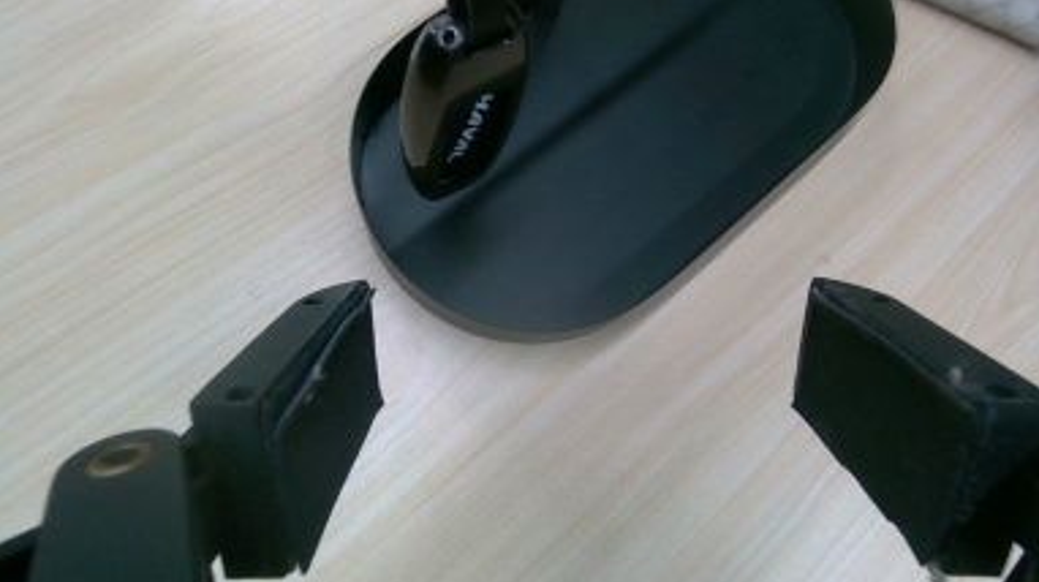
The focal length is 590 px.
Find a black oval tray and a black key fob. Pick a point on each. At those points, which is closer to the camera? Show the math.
Black oval tray: at (662, 153), depth ~ 28.7 cm
Black key fob: at (458, 121), depth ~ 20.0 cm
Comparison: 20.0 < 28.7
Answer: black key fob
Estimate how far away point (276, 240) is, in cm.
24.8
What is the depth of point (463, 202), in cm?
26.4
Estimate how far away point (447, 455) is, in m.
0.235
